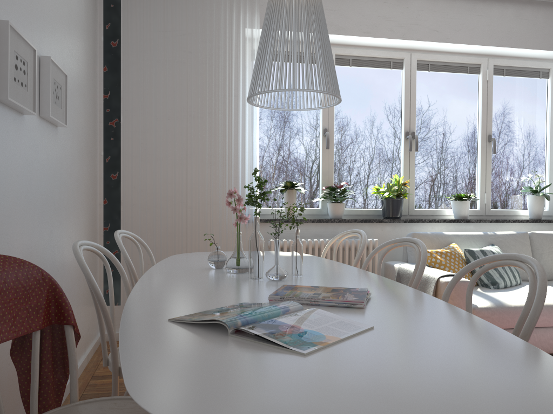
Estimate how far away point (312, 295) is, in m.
1.41
